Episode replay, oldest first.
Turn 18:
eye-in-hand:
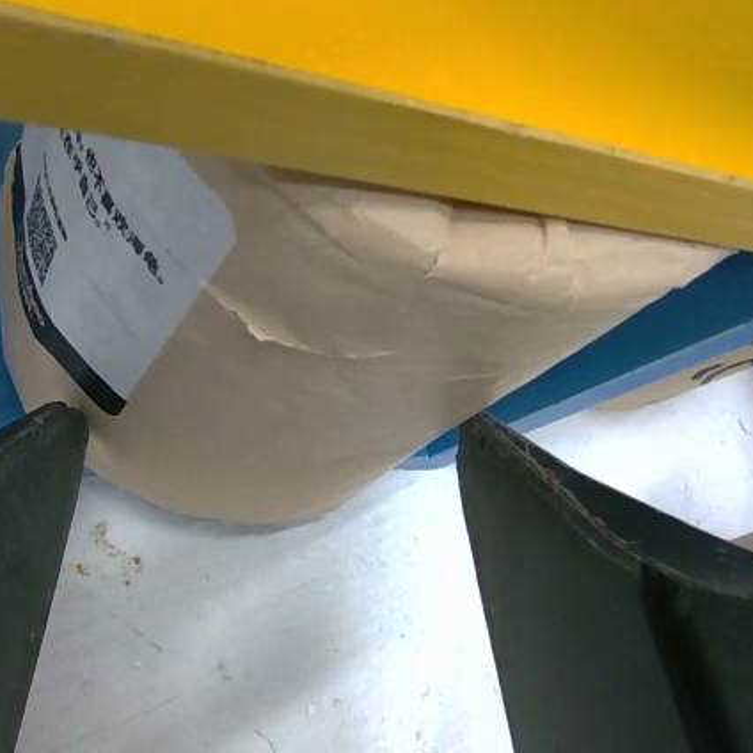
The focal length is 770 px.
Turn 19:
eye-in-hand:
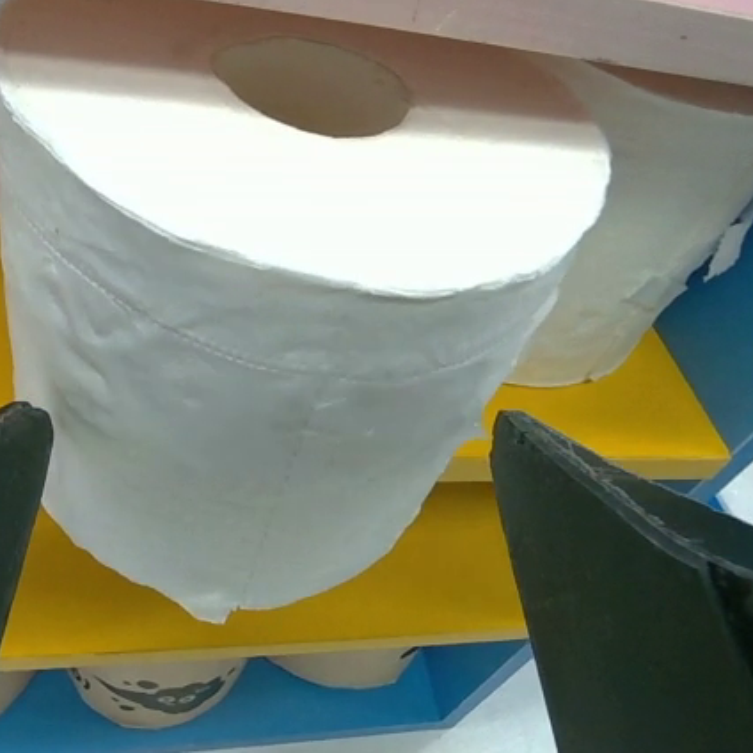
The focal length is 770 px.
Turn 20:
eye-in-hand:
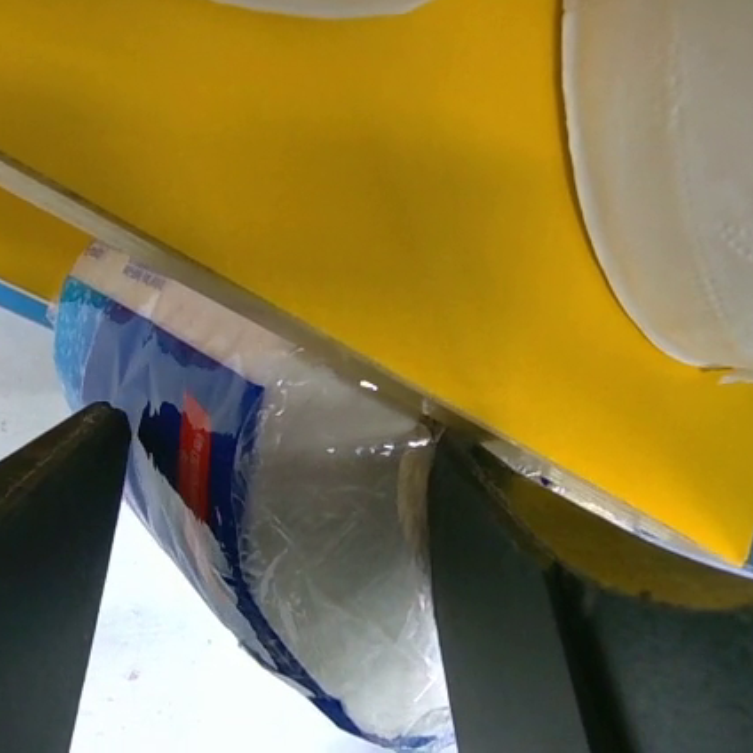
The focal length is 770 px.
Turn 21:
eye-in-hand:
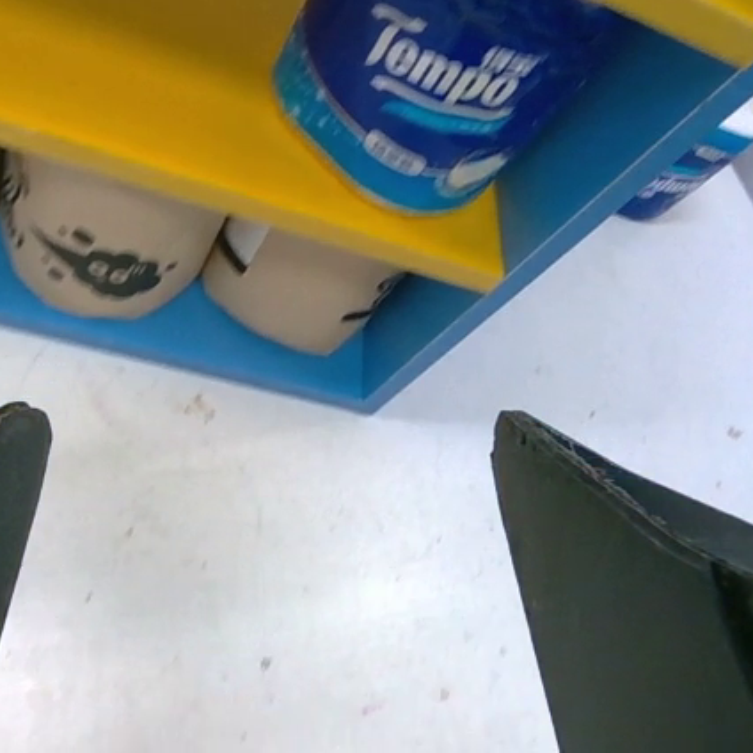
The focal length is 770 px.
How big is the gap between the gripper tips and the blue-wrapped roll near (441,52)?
160 mm

